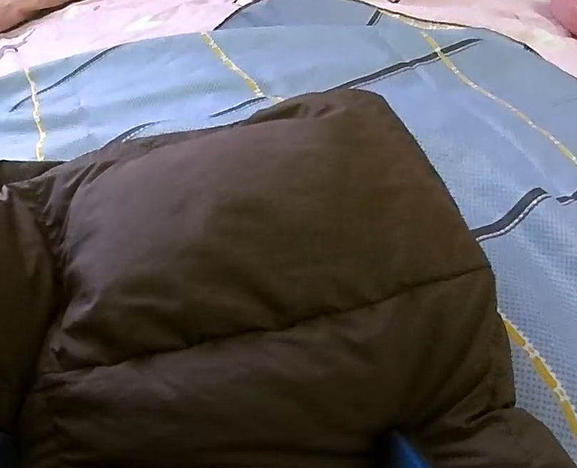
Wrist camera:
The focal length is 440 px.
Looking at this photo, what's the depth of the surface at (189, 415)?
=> From the viewpoint of this photo, the surface at (189, 415) is 8.7 cm away.
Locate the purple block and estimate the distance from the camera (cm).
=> This photo doesn't show any purple block.
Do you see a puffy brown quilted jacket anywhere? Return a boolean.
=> True
